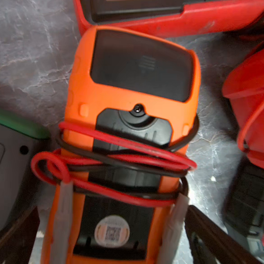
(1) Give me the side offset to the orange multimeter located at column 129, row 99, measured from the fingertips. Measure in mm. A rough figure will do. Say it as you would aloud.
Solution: ten millimetres to the right
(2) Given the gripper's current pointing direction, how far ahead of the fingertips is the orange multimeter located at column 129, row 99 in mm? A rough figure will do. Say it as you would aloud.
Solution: thirteen millimetres
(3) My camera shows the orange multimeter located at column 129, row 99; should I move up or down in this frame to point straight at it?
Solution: up
